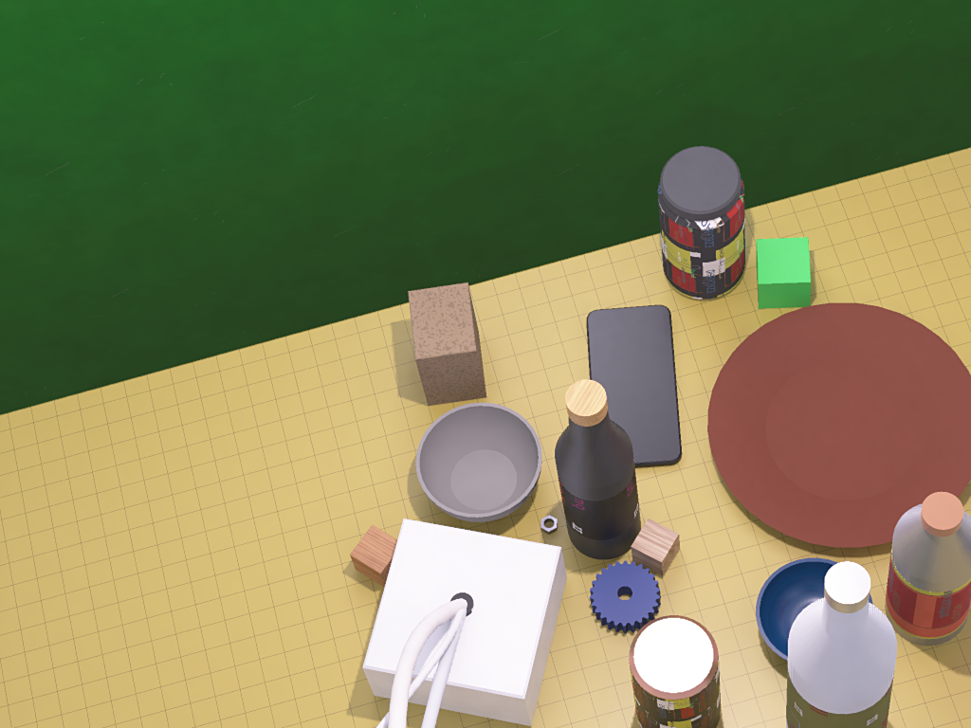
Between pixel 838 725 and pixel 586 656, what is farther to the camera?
pixel 586 656

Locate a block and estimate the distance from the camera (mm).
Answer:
(783, 272), 1979 mm

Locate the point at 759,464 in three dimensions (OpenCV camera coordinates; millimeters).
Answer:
(223, 82, 1937)

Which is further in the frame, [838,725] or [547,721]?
[547,721]

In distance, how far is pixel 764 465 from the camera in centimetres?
193.8

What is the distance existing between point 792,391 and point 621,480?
0.232 metres

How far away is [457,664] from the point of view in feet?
5.978

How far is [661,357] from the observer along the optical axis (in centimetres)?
199.3

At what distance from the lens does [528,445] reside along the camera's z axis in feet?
6.395

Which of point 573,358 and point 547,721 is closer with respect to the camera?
point 547,721

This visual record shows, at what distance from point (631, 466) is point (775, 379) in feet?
0.716

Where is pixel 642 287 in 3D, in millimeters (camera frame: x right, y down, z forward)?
(134, -65, 2036)

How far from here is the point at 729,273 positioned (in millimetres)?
1992

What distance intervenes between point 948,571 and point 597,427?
27.7cm

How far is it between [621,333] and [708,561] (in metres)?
0.218

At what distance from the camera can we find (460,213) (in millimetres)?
2451

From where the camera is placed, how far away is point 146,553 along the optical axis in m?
1.967

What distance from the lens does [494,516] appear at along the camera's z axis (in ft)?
6.252
